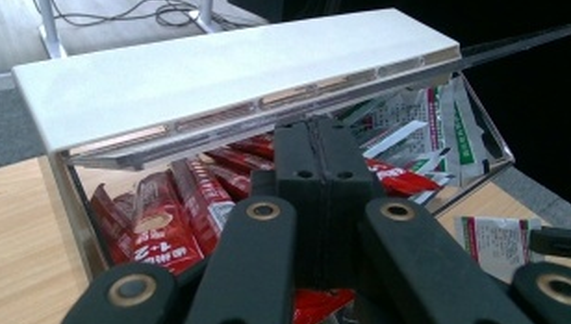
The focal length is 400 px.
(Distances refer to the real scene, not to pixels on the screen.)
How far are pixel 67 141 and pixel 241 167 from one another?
9.1 centimetres

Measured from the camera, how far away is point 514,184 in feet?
5.216

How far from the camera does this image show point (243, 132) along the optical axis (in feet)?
0.594

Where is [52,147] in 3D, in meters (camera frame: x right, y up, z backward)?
(-0.084, 0.005, -0.144)

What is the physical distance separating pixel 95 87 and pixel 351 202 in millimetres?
134

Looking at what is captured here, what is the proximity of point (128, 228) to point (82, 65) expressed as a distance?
78 millimetres

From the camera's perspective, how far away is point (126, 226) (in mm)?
179

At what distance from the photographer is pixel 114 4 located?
2.167 m

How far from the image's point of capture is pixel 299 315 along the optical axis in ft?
0.496

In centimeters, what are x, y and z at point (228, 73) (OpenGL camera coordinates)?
(-2.9, 4.5, -20.2)

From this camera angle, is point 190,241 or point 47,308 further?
point 47,308

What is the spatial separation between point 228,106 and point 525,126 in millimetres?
1408

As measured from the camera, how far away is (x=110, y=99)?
170 millimetres

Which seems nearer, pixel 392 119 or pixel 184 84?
pixel 184 84

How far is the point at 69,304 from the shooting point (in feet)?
1.150

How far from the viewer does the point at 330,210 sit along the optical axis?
91mm

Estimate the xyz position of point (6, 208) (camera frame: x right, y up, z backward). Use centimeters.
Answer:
(-28.6, -4.8, -40.7)

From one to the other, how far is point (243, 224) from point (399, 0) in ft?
5.354

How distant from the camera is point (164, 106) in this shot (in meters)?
0.173

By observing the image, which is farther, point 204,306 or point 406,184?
point 406,184

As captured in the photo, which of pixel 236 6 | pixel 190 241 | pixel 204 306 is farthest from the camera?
pixel 236 6

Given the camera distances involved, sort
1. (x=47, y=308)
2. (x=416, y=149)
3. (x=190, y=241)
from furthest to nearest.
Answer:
1. (x=47, y=308)
2. (x=416, y=149)
3. (x=190, y=241)
